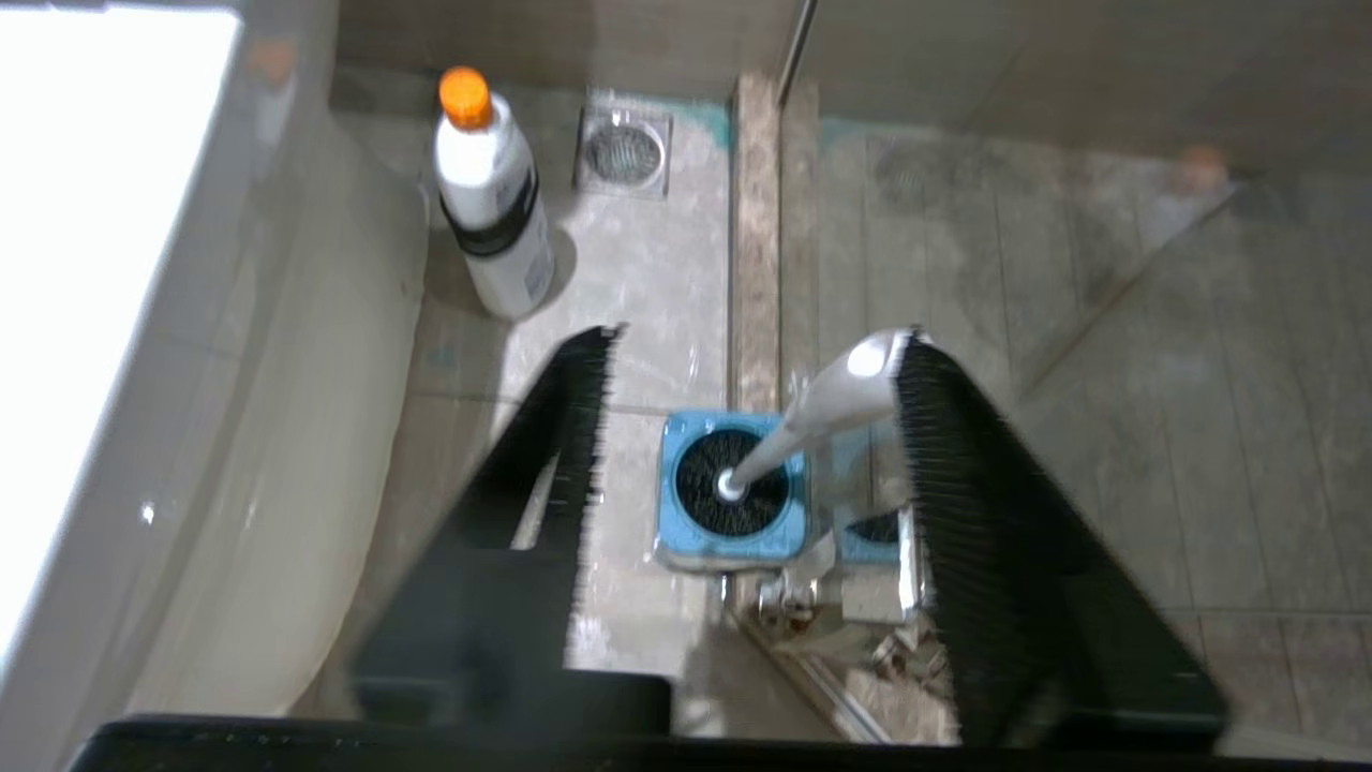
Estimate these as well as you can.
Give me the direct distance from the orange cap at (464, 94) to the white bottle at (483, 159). 4.4 cm
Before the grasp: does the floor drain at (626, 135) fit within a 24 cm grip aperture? Yep
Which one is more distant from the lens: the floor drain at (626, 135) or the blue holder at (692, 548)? The floor drain
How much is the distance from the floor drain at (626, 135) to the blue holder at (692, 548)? 49.7 cm
